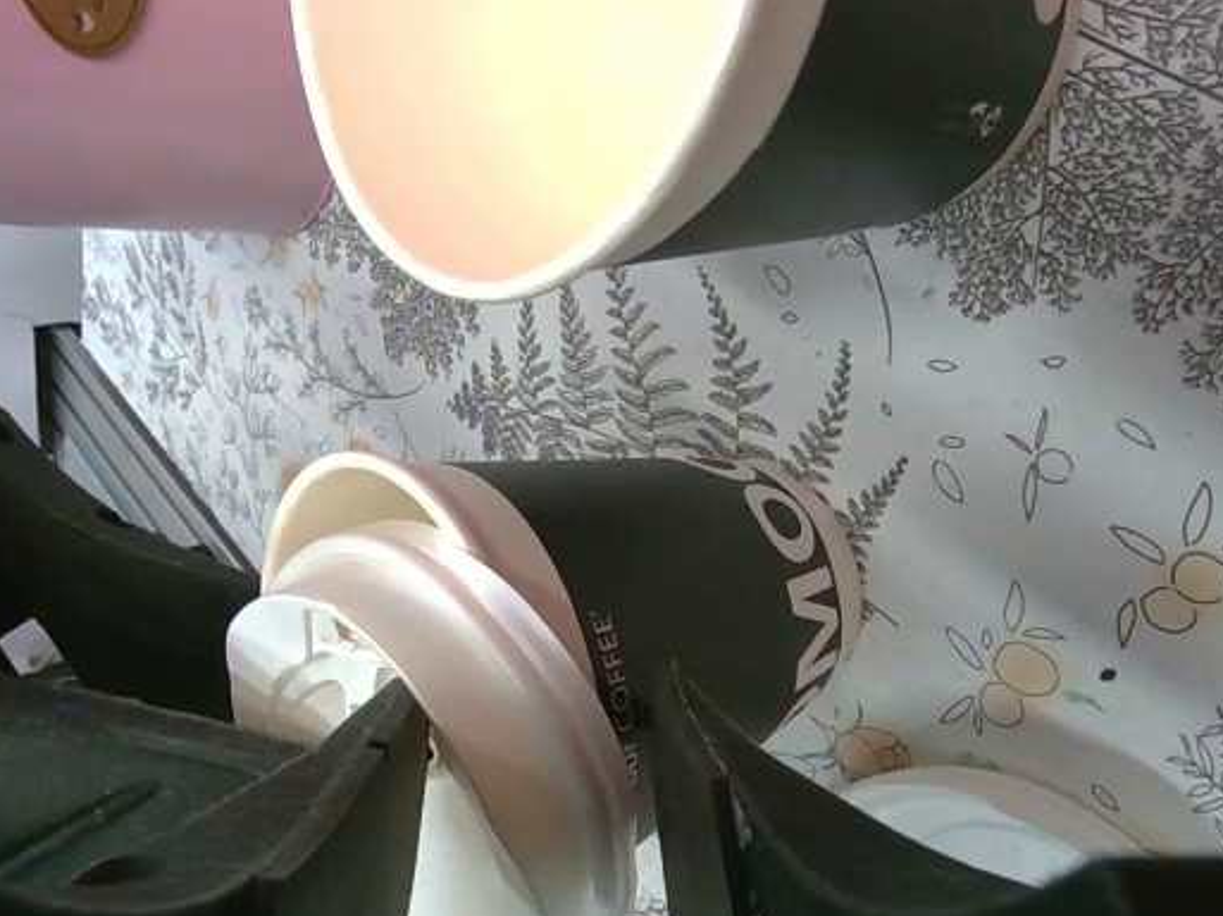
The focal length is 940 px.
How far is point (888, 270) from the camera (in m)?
0.193
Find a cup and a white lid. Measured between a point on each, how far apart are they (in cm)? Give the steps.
Cup: at (518, 141), depth ~ 15.2 cm
White lid: at (525, 857), depth ~ 13.9 cm
Difference in the image plane ~ 11.2 cm
Depth difference = 15.2 - 13.9 = 1.3 cm
Straight-line distance = sqrt(difference in the image plane**2 + depth difference**2) = sqrt(11.2**2 + 1.3**2) = 11.3 cm
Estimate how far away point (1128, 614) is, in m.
0.173
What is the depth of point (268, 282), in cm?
38.2
